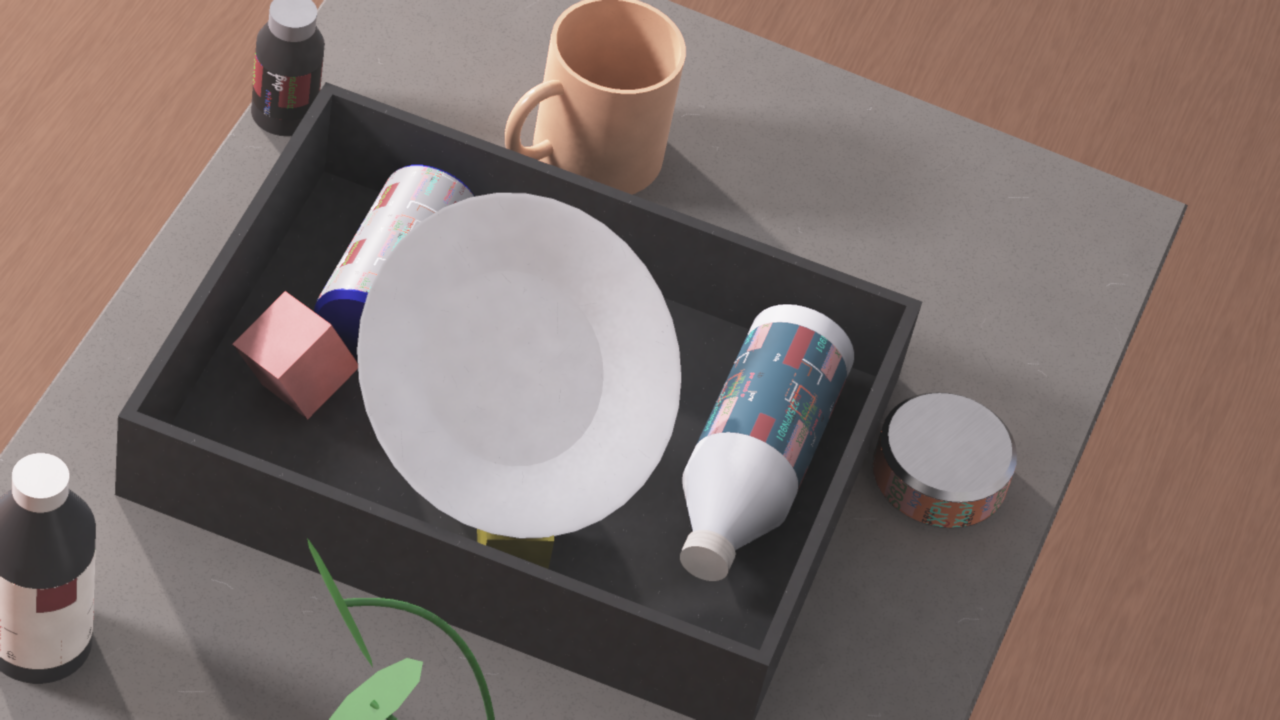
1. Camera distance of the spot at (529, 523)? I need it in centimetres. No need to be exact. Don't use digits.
two hundred one centimetres
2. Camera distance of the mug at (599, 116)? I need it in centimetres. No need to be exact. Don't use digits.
two hundred nineteen centimetres
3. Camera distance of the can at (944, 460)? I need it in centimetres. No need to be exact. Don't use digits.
two hundred ten centimetres
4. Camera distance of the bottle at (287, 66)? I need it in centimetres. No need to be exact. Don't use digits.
two hundred nineteen centimetres
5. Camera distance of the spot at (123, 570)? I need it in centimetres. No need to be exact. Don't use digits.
two hundred one centimetres
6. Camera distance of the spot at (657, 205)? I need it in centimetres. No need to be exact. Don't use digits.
two hundred fifteen centimetres
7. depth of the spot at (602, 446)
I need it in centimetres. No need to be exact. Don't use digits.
two hundred five centimetres
